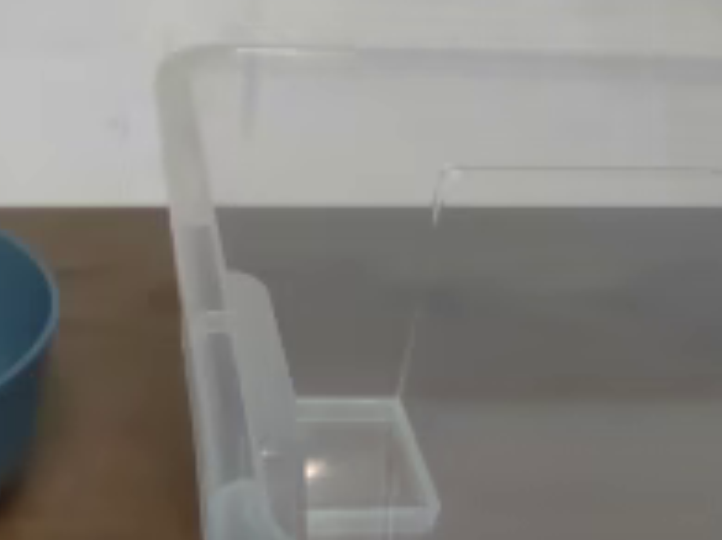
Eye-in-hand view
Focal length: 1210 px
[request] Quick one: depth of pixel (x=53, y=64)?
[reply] 56.3 centimeters
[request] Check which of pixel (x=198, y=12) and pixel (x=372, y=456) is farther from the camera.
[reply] Pixel (x=198, y=12)
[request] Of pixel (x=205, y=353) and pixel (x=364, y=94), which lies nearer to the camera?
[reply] Pixel (x=205, y=353)
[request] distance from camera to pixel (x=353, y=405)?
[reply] 44.0 centimeters
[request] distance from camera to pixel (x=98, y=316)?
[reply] 49.6 centimeters
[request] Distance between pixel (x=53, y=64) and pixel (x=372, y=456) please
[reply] 26.2 centimeters
